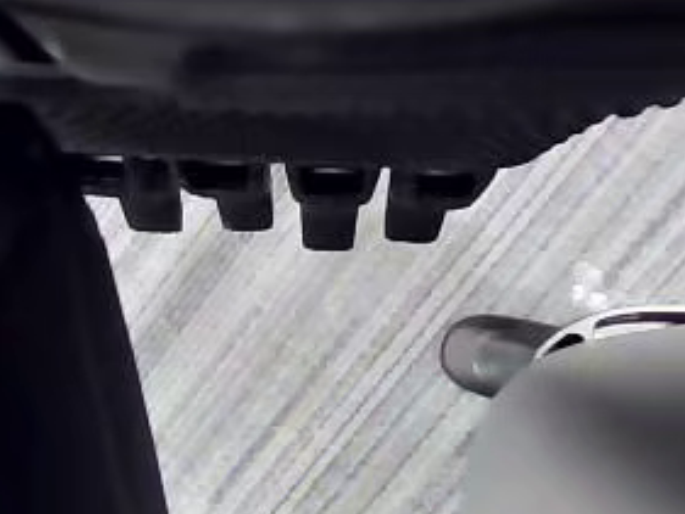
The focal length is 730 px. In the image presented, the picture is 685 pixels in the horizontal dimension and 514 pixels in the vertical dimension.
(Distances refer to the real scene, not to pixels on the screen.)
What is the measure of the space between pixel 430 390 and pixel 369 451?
7.0 cm

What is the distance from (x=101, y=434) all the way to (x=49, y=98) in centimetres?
3.2

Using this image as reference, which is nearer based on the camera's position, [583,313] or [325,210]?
[325,210]

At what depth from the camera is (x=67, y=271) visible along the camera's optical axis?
0.223 feet

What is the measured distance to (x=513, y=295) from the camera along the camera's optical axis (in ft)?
1.853

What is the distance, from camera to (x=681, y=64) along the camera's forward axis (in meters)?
0.068

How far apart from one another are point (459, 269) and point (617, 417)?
1.316 feet

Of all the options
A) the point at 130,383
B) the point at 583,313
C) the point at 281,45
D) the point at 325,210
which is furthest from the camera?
the point at 583,313

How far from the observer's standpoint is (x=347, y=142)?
7.7cm

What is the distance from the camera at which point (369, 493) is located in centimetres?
58.9

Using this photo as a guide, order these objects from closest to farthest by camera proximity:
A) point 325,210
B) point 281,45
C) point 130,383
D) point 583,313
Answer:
point 281,45 < point 130,383 < point 325,210 < point 583,313

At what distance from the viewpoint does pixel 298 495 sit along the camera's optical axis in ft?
1.972

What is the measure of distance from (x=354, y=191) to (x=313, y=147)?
0.037 m

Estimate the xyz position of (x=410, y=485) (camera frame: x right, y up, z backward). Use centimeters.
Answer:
(5.4, -18.2, -58.2)

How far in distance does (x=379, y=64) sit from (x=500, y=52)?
0.010 meters

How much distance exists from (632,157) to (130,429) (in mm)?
541

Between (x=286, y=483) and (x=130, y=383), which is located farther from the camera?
(x=286, y=483)

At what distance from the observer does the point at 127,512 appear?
0.249 feet

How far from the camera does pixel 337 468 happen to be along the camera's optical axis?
0.593 metres

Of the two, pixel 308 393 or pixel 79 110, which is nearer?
pixel 79 110

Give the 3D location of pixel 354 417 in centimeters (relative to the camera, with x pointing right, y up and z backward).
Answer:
(1.0, -12.9, -58.9)

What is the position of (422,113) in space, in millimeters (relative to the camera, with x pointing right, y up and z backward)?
(8, 14, -71)

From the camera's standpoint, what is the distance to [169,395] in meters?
0.620
